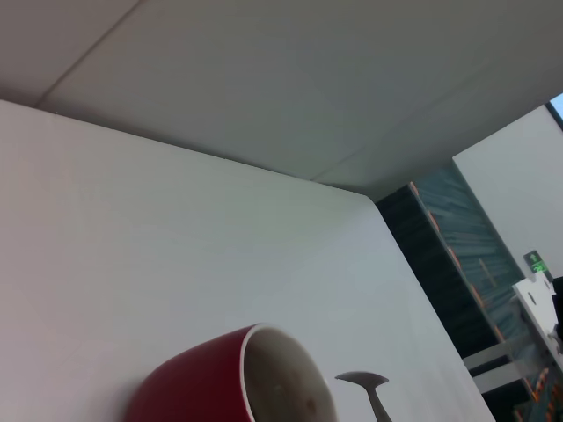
**Question:** Find a spoon bowl and give the pixel.
**Answer:** x=362, y=381

**Question:** Quick check: how far is the cup at x=203, y=379 from the spot at x=282, y=137? Report lengths in inches. A rough figure will do.
**Answer:** 14 inches

